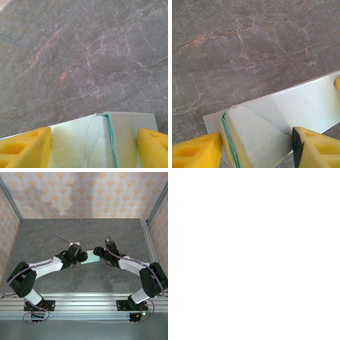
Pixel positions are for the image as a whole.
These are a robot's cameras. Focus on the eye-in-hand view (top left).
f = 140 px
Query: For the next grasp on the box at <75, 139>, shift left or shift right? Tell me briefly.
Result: Relative to my fingers, the box at <75, 139> is on my left.
